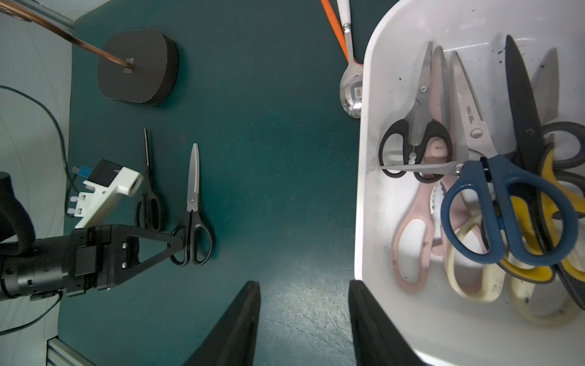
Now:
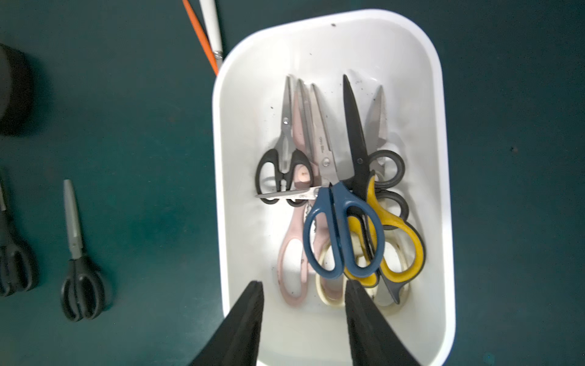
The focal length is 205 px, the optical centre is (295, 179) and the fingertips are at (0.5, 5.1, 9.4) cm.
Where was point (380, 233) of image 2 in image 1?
[572, 217]
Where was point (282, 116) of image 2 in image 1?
[419, 85]
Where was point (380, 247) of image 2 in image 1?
[572, 233]
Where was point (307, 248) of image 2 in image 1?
[447, 227]
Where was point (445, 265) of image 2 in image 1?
out of view
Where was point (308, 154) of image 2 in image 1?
[446, 126]
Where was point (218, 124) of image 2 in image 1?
[367, 84]
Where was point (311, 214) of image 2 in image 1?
[454, 190]
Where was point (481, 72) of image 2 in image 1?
out of view
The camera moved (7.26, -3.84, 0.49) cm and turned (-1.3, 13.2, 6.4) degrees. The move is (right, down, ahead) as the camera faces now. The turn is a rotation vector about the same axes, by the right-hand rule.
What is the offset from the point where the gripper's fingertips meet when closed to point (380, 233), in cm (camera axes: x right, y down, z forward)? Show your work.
In image 1: (572, 217)
Lens distortion: small
With the camera's turn undone = (572, 217) rotated by (1.3, -13.2, -6.4) degrees = (470, 182)
Shift in x = 470 − 380 = 90 px
Pixels from centre = 470 − 295 = 175 px
Depth = (focal length × move right − pixels from centre × move ahead) ÷ shift = (205 × 7.26 − 175 × 0.49) ÷ 90 = (1488.3 − 85.75) ÷ 90 = 1402.55 ÷ 90 = 15.6 cm
Right of the camera ≈ 6.5 cm
Down from the camera ≈ 3.8 cm
Offset = (right, down, depth) − fingertips = (6.5, 3.8, 15.6) − (0.5, 5.1, 9.4) = (6.0, -1.3, 6.2) cm
Between the fingers? no
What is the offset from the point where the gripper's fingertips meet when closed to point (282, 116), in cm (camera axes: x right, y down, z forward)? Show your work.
In image 1: (419, 85)
Lens distortion: small
With the camera's turn undone = (419, 85) rotated by (1.3, -13.2, -6.4) degrees = (352, 79)
Shift in x = 352 − 282 = 70 px
Pixels from centre = 352 − 295 = 57 px
Depth = (focal length × move right − pixels from centre × move ahead) ÷ shift = (205 × 7.26 − 57 × 0.49) ÷ 70 = (1488.3 − 27.93) ÷ 70 = 1460.37 ÷ 70 = 20.9 cm
Right of the camera ≈ -1.3 cm
Down from the camera ≈ -6.0 cm
Offset = (right, down, depth) − fingertips = (-1.3, -6.0, 20.9) − (0.5, 5.1, 9.4) = (-1.8, -11.1, 11.5) cm
Between the fingers? no
